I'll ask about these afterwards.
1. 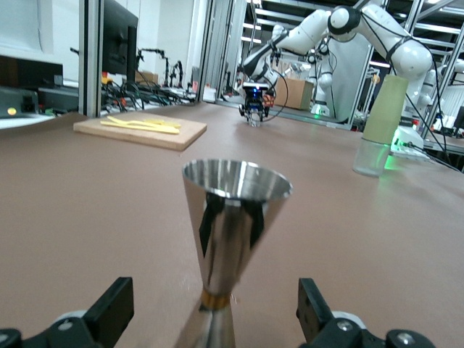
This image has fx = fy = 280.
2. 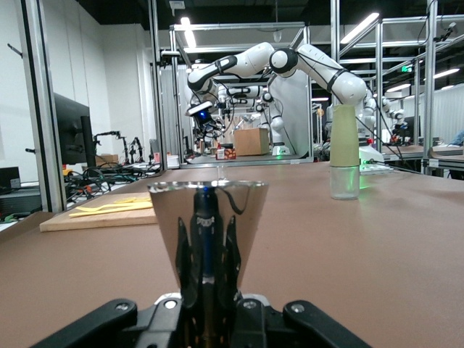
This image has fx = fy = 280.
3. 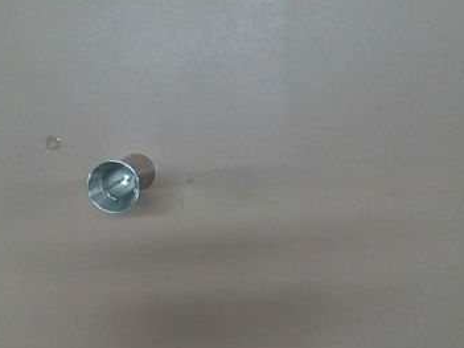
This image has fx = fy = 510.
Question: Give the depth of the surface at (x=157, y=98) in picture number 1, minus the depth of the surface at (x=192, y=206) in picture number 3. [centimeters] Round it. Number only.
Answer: 86

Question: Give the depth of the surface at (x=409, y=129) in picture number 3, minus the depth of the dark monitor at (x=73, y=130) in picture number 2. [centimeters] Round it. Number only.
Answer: -79

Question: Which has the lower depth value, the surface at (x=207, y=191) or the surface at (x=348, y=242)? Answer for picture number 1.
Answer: surface at (x=207, y=191)

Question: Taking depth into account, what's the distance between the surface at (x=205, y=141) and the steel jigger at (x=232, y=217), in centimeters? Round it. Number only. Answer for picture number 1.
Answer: 64

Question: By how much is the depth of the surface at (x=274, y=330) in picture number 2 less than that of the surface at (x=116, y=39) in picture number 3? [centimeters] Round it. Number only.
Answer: 45

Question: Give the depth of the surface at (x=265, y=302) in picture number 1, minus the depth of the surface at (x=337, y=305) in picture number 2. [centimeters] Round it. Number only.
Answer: -4

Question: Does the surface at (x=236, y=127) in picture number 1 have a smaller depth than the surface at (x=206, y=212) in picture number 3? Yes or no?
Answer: No.

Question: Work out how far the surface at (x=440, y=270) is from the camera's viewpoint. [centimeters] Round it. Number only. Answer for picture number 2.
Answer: 31

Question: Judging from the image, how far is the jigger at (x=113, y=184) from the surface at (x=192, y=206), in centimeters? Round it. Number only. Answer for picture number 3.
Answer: 13

